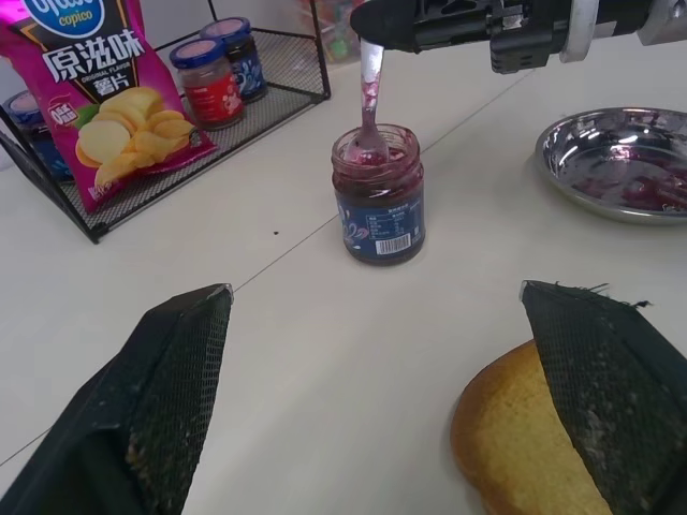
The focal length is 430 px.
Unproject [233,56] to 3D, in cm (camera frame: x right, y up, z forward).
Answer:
(-12.8, 23.3, 48.5)

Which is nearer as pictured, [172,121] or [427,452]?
[427,452]

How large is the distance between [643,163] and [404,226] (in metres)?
0.202

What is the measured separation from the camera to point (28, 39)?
0.310 meters

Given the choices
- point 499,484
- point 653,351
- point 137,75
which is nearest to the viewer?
point 653,351

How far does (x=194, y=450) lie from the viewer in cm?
7.7

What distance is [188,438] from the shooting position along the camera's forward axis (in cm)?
7.4

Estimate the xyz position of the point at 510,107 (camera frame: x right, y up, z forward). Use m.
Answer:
(0.168, 0.155, 0.433)

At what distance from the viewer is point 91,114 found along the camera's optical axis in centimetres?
34.8

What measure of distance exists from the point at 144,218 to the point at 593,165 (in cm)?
38.3

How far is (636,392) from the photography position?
0.063 m

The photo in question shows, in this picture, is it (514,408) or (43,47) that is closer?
(514,408)

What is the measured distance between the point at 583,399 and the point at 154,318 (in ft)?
0.256

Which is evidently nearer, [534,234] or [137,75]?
[534,234]

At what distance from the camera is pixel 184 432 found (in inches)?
2.82

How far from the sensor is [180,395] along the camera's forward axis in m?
0.071

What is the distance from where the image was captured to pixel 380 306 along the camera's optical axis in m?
0.275

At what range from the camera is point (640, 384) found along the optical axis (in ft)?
0.204

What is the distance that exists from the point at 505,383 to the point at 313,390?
101 mm

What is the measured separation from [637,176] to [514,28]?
0.593 feet

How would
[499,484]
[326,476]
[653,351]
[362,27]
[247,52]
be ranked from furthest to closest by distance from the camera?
[247,52], [362,27], [326,476], [499,484], [653,351]

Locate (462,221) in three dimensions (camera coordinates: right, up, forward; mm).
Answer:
(87, 28, 320)

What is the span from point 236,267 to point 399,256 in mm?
123
